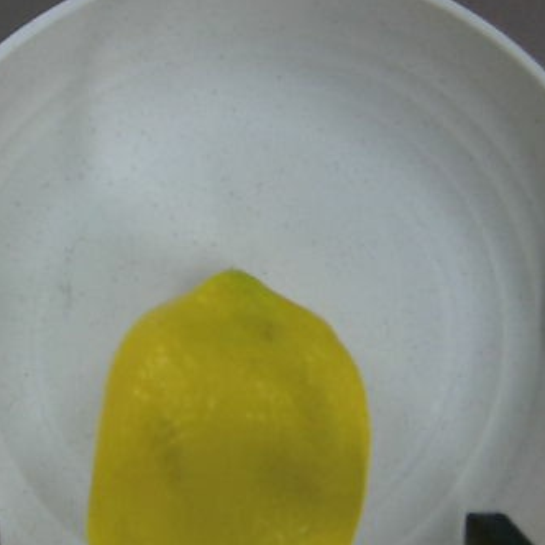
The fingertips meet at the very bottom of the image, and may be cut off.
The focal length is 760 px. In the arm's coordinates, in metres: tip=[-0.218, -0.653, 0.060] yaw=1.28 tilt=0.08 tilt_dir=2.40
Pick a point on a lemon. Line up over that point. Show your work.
Lemon: pixel (230, 463)
Going straight down, the gripper lands at: (227, 536)
Error right in the image ≈ 0.000 m
Error up in the image ≈ 0.018 m
Image right, in the arm's axes = (cos(yaw), sin(yaw)) = (cos(1.28), sin(1.28)) = (0.287, 0.958)
Image up, in the arm's axes = (-sin(yaw), cos(yaw)) = (-0.958, 0.287)
Move = error right × image right + error up × image up = 0.000 × (0.287, 0.958) + 0.018 × (-0.958, 0.287) = (-0.017, 0.005) m
Goal = tip + move = (-0.218, -0.653) + (-0.017, 0.005) = (-0.235, -0.648) m
Distance to move = √((-0.017)² + 0.005²) = 0.018 m
Already lined up (within 0.02 m)? 0.018 < 0.02, so yes
